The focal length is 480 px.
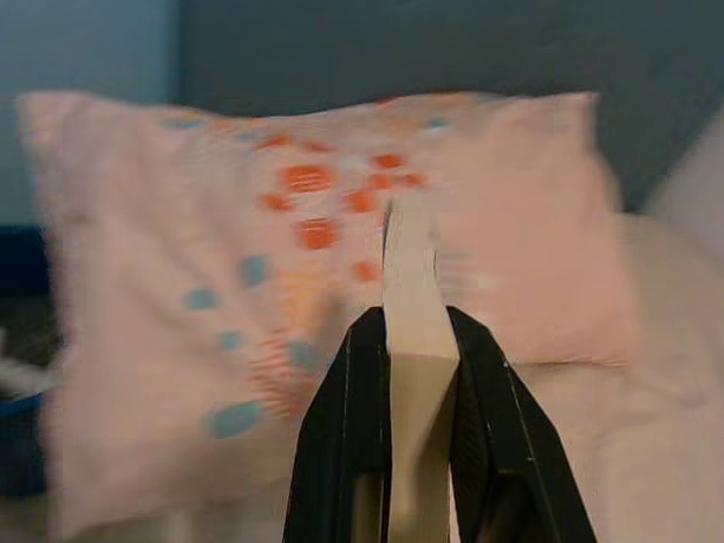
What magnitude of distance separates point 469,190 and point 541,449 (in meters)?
0.424

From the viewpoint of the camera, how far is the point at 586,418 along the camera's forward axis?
0.497m

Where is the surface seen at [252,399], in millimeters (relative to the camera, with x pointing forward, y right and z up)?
(299, -68, -80)

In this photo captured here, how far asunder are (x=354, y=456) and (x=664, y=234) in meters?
1.030

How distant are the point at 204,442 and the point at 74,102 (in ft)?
1.156

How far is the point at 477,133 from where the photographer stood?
529 mm

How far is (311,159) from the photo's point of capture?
43.6cm

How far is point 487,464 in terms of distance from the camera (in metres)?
0.068

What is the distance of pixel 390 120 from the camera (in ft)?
1.721

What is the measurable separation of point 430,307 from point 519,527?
41 mm

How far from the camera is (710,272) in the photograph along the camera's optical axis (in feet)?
2.723

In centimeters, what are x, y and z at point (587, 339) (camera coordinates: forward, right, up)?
(53.2, 25.3, -7.6)

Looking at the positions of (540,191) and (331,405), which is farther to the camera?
(540,191)

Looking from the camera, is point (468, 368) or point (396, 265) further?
point (396, 265)

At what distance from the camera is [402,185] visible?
0.446 metres

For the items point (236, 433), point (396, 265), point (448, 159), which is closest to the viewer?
point (396, 265)

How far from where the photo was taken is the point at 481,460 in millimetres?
70

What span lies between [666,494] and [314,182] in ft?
1.434

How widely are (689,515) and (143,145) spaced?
58.8 centimetres

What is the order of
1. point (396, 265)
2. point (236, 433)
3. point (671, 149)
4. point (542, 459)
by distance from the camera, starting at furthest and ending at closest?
point (671, 149) > point (236, 433) > point (396, 265) > point (542, 459)

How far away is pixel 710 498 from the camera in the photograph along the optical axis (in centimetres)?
45.7

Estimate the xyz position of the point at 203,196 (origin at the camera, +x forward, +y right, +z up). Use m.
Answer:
(0.390, -0.128, 0.061)

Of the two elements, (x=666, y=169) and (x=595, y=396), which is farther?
(x=666, y=169)
